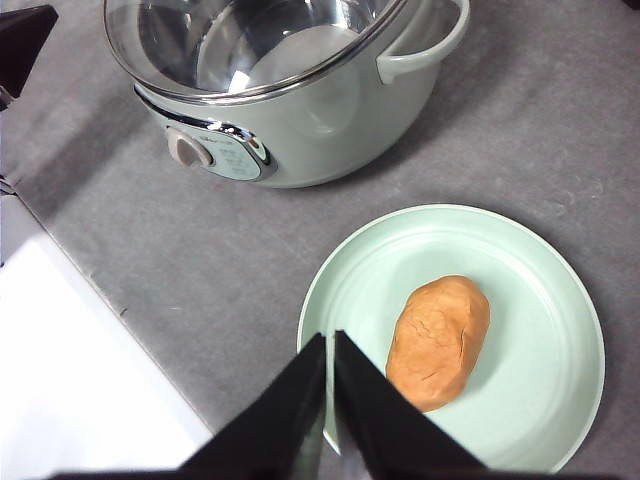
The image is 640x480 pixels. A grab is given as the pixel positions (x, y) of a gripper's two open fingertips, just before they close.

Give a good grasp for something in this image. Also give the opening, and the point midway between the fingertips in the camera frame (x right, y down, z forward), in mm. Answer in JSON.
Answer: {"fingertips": [[387, 314], [494, 366]], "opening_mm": 76, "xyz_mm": [74, 68, 305]}

